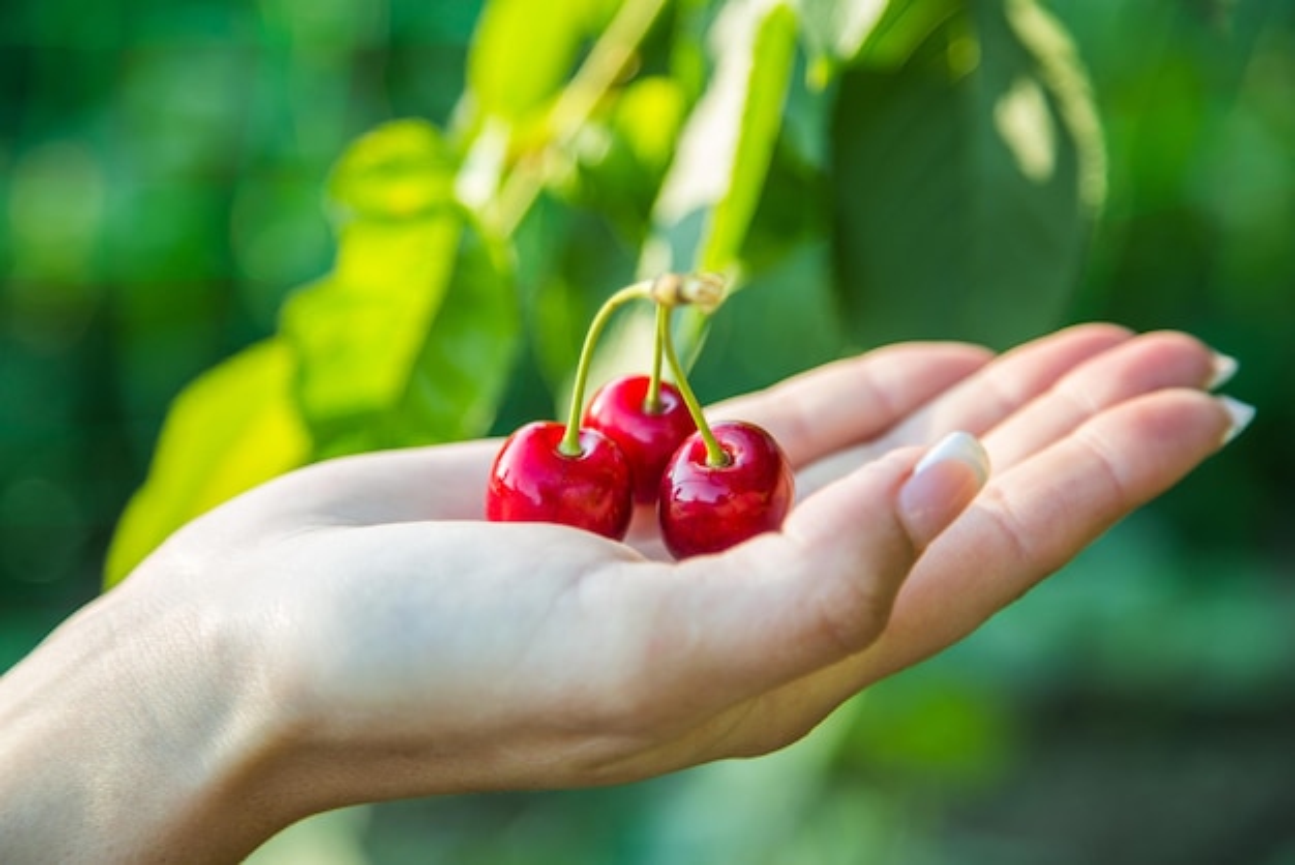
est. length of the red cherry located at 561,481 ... 2 centimeters
